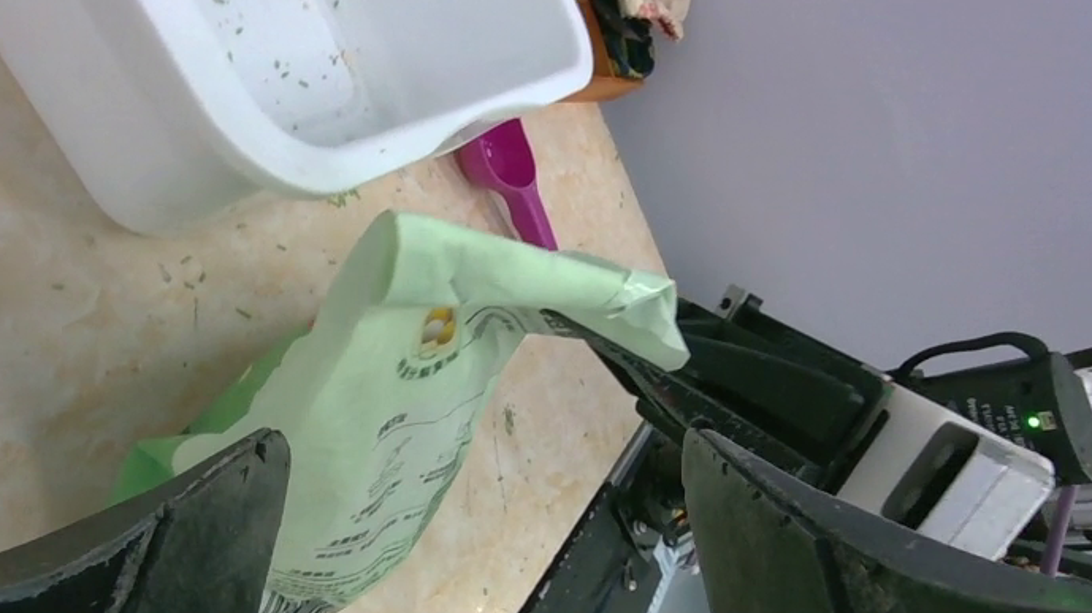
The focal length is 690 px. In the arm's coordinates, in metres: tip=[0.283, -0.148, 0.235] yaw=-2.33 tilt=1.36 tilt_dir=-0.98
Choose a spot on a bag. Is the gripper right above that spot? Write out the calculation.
Bag: at (371, 388)
Where the gripper would land: (109, 541)
Gap right in the picture ≈ 0.007 m
Gap up in the picture ≈ 0.029 m
Picture right, in the arm's axes = (cos(yaw), sin(yaw)) = (cos(-2.33), sin(-2.33)) = (-0.688, -0.725)
Picture up, in the arm's axes = (-sin(yaw), cos(yaw)) = (0.725, -0.688)
Move = gap right × picture right + gap up × picture up = 0.007 × (-0.688, -0.725) + 0.029 × (0.725, -0.688) = (0.016, -0.025) m
New position = tip + move = (0.283, -0.148) + (0.016, -0.025) = (0.299, -0.173) m
Distance to move = √(0.016² + (-0.025)²) = 0.030 m
Lined up (within 0.02 m)? 0.030 ≥ 0.02, so no
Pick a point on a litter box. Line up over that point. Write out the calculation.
Litter box: at (222, 87)
Where the gripper would land: (109, 541)
Gap right in the picture ≈ -0.044 m, ignoring height (the point only appears right of the landing spot because of the viewpoint)
Gap up in the picture ≈ 0.121 m
Picture right, in the arm's axes = (cos(yaw), sin(yaw)) = (cos(-2.33), sin(-2.33)) = (-0.688, -0.725)
Picture up, in the arm's axes = (-sin(yaw), cos(yaw)) = (0.725, -0.688)
Move = gap right × picture right + gap up × picture up = -0.044 × (-0.688, -0.725) + 0.121 × (0.725, -0.688) = (0.118, -0.051) m
New position = tip + move = (0.283, -0.148) + (0.118, -0.051) = (0.401, -0.199) m
Distance to move = √(0.118² + (-0.051)²) = 0.129 m
Lined up before moving (within 0.02 m)? 0.129 ≥ 0.02, so no
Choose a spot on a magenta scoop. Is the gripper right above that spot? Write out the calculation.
Magenta scoop: at (498, 163)
Where the gripper would land: (109, 541)
Gap right in the picture ≈ 0.229 m
Gap up in the picture ≈ 0.321 m
Picture right, in the arm's axes = (cos(yaw), sin(yaw)) = (cos(-2.33), sin(-2.33)) = (-0.688, -0.725)
Picture up, in the arm's axes = (-sin(yaw), cos(yaw)) = (0.725, -0.688)
Move = gap right × picture right + gap up × picture up = 0.229 × (-0.688, -0.725) + 0.321 × (0.725, -0.688) = (0.075, -0.387) m
New position = tip + move = (0.283, -0.148) + (0.075, -0.387) = (0.358, -0.535) m
Distance to move = √(0.075² + (-0.387)²) = 0.394 m
Lined up (within 0.02 m)? 0.394 ≥ 0.02, so no
